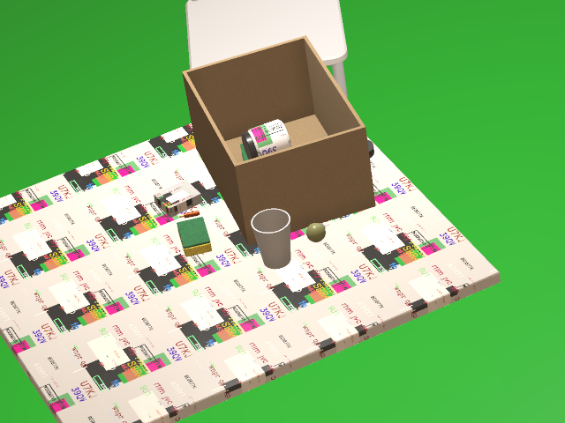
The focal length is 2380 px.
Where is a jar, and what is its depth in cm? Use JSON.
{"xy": [266, 139], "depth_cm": 533.8}
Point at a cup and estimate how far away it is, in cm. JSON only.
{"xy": [273, 237], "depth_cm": 507.7}
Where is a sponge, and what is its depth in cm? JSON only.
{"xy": [194, 236], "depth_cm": 522.1}
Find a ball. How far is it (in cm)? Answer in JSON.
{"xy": [315, 232], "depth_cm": 517.2}
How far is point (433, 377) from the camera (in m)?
6.16
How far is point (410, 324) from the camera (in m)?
6.33
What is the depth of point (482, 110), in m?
7.05
